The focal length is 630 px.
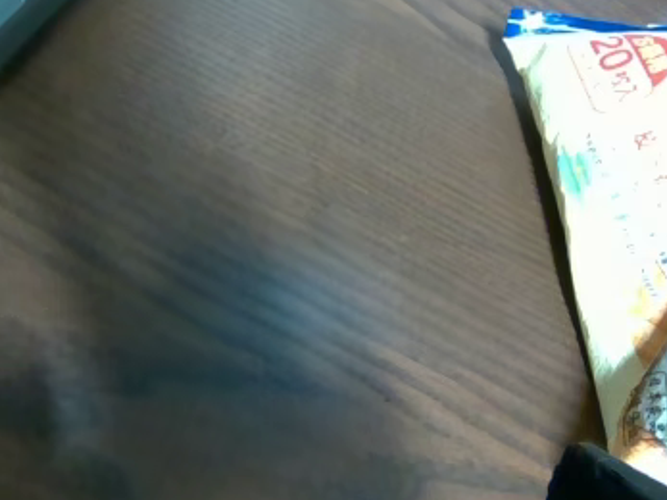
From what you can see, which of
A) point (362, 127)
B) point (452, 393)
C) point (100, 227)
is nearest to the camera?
point (100, 227)

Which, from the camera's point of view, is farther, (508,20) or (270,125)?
(508,20)

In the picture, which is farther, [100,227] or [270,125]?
[270,125]

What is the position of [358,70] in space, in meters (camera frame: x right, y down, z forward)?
(0.009, -0.074, 0.263)

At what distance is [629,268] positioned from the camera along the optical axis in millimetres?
241

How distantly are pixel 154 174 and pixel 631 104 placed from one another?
181mm

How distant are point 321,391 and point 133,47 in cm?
13.8

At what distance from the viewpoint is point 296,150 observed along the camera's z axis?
0.761ft

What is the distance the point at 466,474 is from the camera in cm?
20.8

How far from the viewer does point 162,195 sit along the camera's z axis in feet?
0.657

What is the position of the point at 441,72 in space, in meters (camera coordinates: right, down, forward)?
(0.046, -0.078, 0.285)

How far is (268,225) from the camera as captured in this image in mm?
213

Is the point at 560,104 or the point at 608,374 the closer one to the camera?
the point at 608,374

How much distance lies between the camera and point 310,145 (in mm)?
236

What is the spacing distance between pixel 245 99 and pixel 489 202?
0.107m

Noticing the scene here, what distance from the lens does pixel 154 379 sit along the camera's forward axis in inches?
6.91

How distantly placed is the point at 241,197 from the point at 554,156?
0.435 feet

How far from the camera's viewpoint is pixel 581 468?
0.306 feet

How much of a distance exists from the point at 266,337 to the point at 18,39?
123mm

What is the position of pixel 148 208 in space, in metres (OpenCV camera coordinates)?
(-0.060, -0.013, 0.196)

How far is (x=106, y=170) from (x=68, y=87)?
0.034 metres

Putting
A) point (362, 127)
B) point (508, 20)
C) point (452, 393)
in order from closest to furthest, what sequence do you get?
point (452, 393)
point (362, 127)
point (508, 20)

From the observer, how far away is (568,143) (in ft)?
0.861
